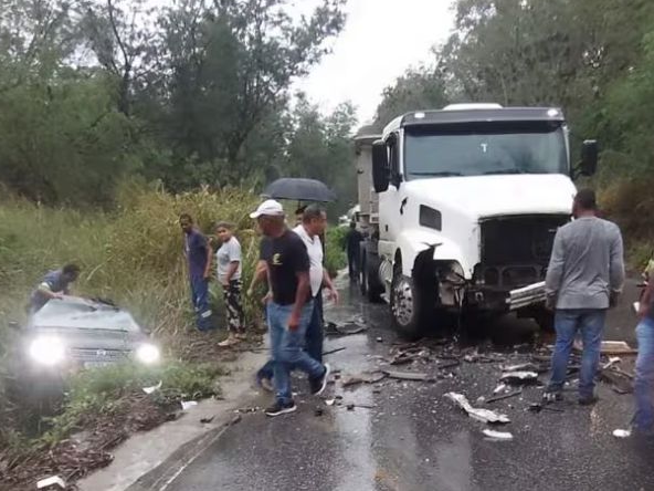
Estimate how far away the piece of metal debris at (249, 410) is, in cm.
755.7
